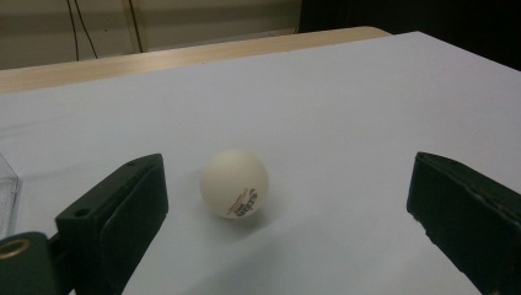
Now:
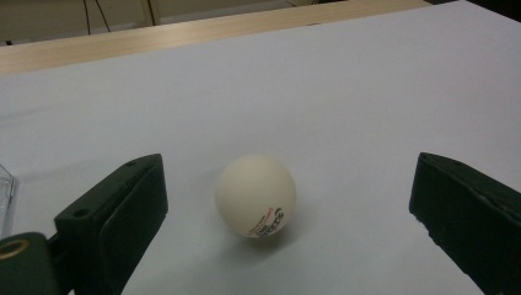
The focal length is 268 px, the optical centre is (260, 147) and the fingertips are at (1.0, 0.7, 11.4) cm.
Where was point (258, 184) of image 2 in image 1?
[235, 170]
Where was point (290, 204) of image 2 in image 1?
[263, 188]
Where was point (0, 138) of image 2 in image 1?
[4, 145]
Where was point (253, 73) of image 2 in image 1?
[235, 90]
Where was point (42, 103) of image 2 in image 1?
[41, 116]
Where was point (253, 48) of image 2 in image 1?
[235, 70]
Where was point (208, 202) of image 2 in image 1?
[195, 193]
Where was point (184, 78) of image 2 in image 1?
[172, 94]
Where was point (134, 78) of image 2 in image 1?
[126, 94]
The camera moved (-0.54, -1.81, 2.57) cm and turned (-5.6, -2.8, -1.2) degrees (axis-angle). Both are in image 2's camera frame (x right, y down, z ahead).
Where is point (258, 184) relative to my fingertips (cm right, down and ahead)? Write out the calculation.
Same point in image 1: (235, 170)
Lens distortion: small
Without the rotation = (235, 170) rotated by (5.6, 2.8, 1.2) degrees = (248, 143)
Parallax in y = 143 - 184 = -41 px
Pixels from centre = 143 - 147 = -4 px
Depth = (focal length × move down - pixels from centre × move ahead) / parallax = (268 × (-1.81) - (-4) × 2.57) / (-41) = (-485.08 - (-10.28)) / (-41) = -474.8 / (-41) = 11.6 cm
Right of the camera = (x - centre x) × depth / focal length = (258 - 260) × 11.6 / 268 = -0.1 cm
Down from the camera = (y - centre y) × depth / focal length = (184 - 147) × 11.6 / 268 = 1.6 cm
From the fingertips = (right, down, depth) - fingertips = (-0.1, 1.6, 11.6) - (1.0, 0.7, 11.4) = (-1.1, 0.9, 0.2) cm
Between the fingers? yes
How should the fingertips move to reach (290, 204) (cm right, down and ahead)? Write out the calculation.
Same point in image 1: (263, 188)
Lens distortion: small
Without the rotation = (263, 188) rotated by (5.6, 2.8, 1.2) degrees = (275, 162)
Parallax in y = 162 - 204 = -42 px
Pixels from centre = 162 - 147 = 15 px
Depth = (focal length × move down - pixels from centre × move ahead) / parallax = (268 × (-1.81) - 15 × 2.57) / (-42) = (-485.08 - 38.55) / (-42) = -523.63 / (-42) = 12.5 cm
Right of the camera = (x - centre x) × depth / focal length = (290 - 260) × 12.5 / 268 = 1.4 cm
Down from the camera = (y - centre y) × depth / focal length = (204 - 147) × 12.5 / 268 = 2.7 cm
From the fingertips = (right, down, depth) - fingertips = (1.4, 2.7, 12.5) - (1.0, 0.7, 11.4) = (0.4, 2.0, 1.1) cm
Between the fingers? no
